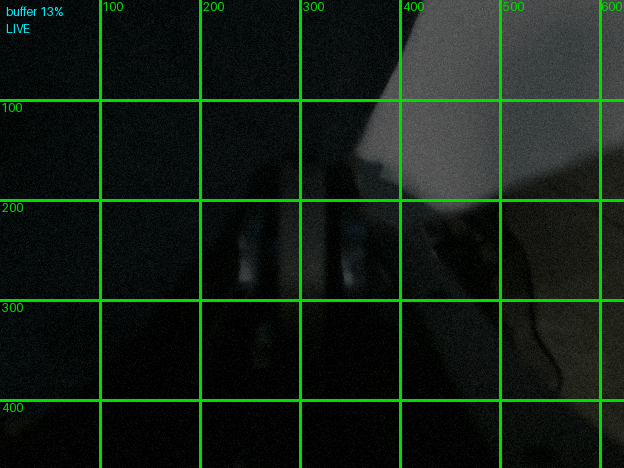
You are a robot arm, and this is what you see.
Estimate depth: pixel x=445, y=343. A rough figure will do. 71mm.
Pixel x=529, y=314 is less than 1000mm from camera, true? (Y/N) Y.
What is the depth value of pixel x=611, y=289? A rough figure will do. 778mm.
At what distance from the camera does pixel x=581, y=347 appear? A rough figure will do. 814mm.
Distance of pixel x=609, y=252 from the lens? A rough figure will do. 767mm.
